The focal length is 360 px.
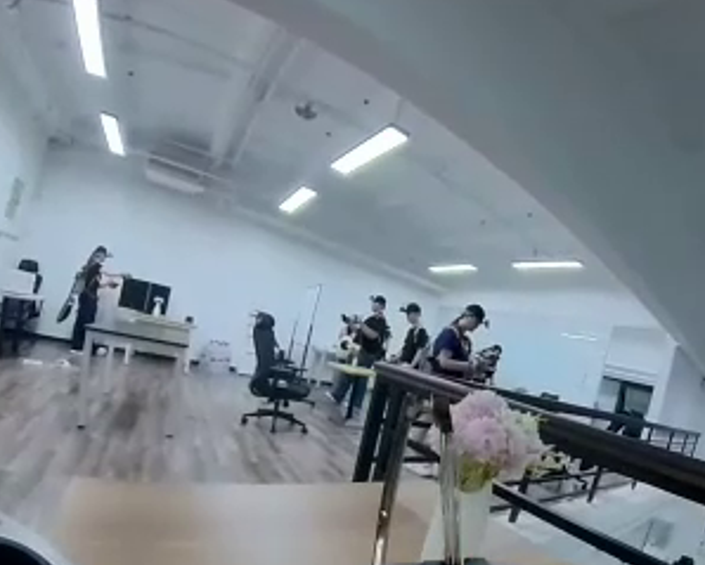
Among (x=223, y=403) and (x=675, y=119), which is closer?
(x=675, y=119)

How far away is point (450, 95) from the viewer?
1.482 meters

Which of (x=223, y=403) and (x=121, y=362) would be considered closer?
(x=223, y=403)

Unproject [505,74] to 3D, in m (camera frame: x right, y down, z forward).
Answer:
(0.663, -1.047, 1.605)

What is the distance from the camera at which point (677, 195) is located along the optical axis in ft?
7.696

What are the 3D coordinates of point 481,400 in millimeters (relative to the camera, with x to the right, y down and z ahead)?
(136, 125, 351)

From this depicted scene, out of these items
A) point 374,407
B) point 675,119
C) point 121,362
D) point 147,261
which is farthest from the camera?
point 147,261

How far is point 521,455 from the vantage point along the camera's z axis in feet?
0.964

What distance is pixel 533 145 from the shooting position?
5.566ft

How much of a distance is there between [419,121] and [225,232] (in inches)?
142.20

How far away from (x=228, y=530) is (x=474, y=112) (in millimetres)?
1706

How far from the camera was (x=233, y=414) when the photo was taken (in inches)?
145.53

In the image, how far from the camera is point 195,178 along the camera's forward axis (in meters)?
5.845

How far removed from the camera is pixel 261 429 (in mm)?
3442

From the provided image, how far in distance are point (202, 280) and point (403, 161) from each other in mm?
3507

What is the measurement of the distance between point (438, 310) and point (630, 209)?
4.025 meters

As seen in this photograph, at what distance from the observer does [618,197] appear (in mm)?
2033

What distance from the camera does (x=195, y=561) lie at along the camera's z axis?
37.4 centimetres

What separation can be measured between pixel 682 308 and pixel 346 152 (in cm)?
377.2

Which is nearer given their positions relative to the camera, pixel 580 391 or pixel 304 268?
pixel 580 391

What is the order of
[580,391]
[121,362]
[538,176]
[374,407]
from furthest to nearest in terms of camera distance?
[121,362] > [580,391] > [538,176] > [374,407]

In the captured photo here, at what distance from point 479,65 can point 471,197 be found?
322.6 centimetres

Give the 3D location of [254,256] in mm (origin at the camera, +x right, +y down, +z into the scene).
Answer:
(-1588, -443, 6111)
